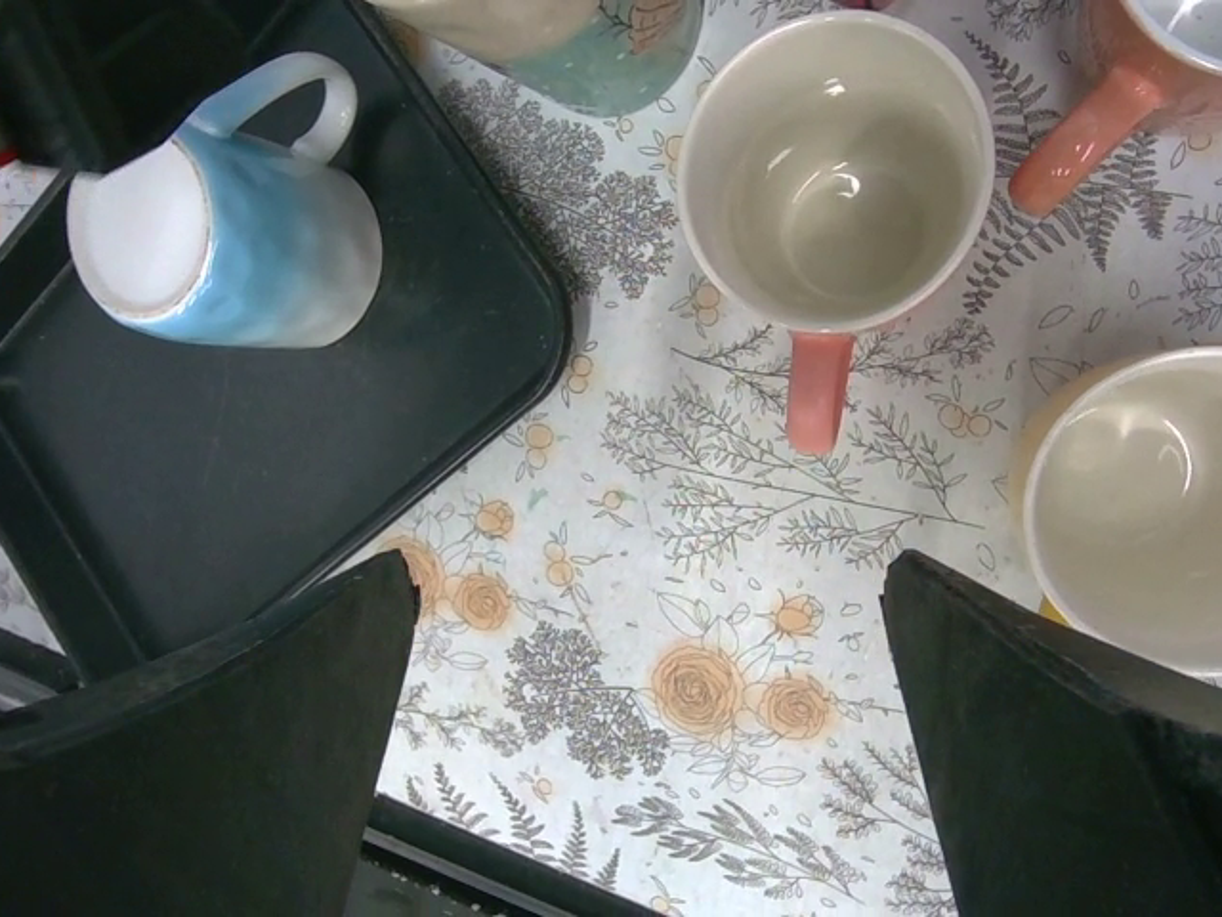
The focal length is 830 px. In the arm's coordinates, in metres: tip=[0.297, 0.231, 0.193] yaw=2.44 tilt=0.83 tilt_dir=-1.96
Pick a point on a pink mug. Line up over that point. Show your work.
Pink mug: at (1201, 62)
Going straight down, the gripper lands at: (805, 470)
Gap right in the picture ≈ 0.105 m
Gap up in the picture ≈ 0.105 m
Picture right, in the arm's axes = (cos(yaw), sin(yaw)) = (cos(2.44), sin(2.44)) = (-0.764, 0.645)
Picture up, in the arm's axes = (-sin(yaw), cos(yaw)) = (-0.645, -0.764)
Move = gap right * picture right + gap up * picture up = 0.105 * (-0.764, 0.645) + 0.105 * (-0.645, -0.764) = (-0.148, -0.012) m
Goal = tip + move = (0.297, 0.231) + (-0.148, -0.012) = (0.149, 0.219) m
Distance to move = sqrt((-0.148)^2 + (-0.012)^2) = 0.148 m
Lined up before moving (within 0.02 m)? 0.148 >= 0.02, so no
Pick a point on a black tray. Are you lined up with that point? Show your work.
Black tray: at (186, 472)
Going straight down, the gripper lands at: (805, 470)
Gap right in the picture ≈ -0.319 m
Gap up in the picture ≈ -0.009 m
Picture right, in the arm's axes = (cos(yaw), sin(yaw)) = (cos(2.44), sin(2.44)) = (-0.764, 0.645)
Picture up, in the arm's axes = (-sin(yaw), cos(yaw)) = (-0.645, -0.764)
Move = gap right * picture right + gap up * picture up = -0.319 * (-0.764, 0.645) + (-0.009) * (-0.645, -0.764) = (0.250, -0.199) m
Goal = tip + move = (0.297, 0.231) + (0.250, -0.199) = (0.547, 0.032) m
Distance to move = sqrt(0.250^2 + (-0.199)^2) = 0.320 m
Lined up (within 0.02 m)? 0.320 >= 0.02, so no
